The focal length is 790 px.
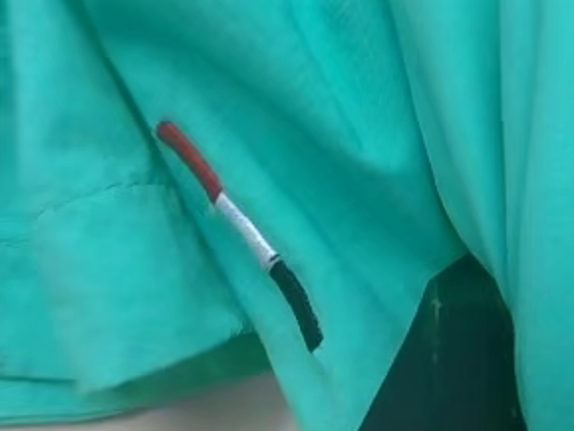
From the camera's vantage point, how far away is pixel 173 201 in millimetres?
116

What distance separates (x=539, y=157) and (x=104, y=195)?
0.236 ft

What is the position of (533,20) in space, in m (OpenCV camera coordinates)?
(0.020, -0.016, 0.061)

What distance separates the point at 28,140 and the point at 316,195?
0.041 m

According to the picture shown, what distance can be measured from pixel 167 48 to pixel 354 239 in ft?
0.113

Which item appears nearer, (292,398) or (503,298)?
(503,298)

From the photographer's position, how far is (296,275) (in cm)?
10.0

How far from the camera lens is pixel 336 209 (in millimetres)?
98

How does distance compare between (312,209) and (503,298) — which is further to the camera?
(312,209)

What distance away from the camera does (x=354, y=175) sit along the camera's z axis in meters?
0.093

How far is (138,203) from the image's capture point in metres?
0.115

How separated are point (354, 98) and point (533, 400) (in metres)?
0.045

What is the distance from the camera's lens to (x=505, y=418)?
0.062 m

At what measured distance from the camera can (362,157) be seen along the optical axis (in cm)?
9.1

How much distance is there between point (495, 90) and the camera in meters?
0.069

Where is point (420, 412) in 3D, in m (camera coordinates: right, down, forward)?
(0.011, 0.017, 0.065)

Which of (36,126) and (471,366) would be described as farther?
(36,126)

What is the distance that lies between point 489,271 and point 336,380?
1.23 inches

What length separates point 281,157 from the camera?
0.101 meters

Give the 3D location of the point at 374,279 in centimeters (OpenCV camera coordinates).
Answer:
(1.1, 0.8, 9.5)

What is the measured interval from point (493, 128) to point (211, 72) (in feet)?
0.147
